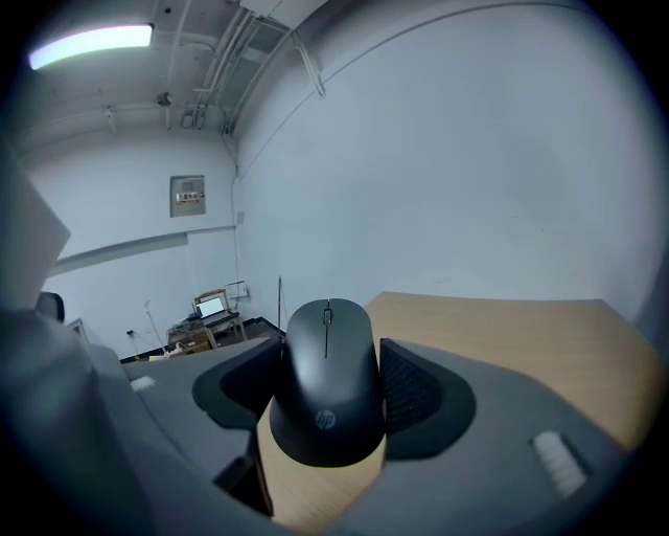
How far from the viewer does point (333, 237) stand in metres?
0.914

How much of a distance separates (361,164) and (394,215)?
30.7 cm

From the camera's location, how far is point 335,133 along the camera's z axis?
748mm

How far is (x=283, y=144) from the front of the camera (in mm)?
1065

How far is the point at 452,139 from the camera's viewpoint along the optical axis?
1.360ft

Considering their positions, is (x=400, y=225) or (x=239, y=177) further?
(x=239, y=177)

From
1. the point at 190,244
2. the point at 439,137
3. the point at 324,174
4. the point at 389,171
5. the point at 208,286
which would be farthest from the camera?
the point at 208,286

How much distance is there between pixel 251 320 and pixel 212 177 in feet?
6.509

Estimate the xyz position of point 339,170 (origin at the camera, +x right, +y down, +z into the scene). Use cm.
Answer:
(4.5, -51.3, 79.0)

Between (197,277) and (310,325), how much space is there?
7.275ft

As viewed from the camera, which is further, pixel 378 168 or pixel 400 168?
pixel 378 168

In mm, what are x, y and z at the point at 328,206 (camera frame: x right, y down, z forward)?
(-13, -336, 894)

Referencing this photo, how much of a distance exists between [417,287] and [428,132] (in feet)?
2.128

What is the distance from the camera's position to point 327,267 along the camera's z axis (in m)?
1.002

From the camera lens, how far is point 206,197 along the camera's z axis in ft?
5.291

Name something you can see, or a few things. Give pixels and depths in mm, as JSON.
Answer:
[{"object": "mouse", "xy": [326, 382], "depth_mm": 72}]

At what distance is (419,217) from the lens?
579 millimetres

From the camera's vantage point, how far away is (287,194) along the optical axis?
1136 mm
